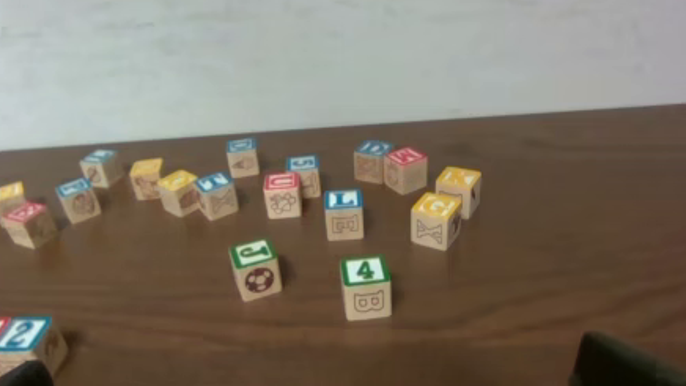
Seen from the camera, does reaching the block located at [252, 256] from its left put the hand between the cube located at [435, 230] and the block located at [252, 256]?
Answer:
no
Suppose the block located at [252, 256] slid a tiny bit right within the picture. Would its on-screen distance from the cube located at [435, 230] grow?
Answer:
no
